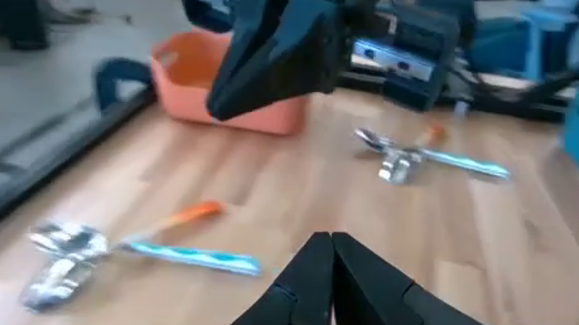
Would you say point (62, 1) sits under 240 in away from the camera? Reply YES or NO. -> YES.
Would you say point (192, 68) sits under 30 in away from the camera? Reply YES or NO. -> YES.
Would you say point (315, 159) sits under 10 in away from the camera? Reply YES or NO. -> NO.
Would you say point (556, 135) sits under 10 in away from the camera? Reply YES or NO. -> NO.
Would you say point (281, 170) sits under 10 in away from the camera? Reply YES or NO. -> NO.
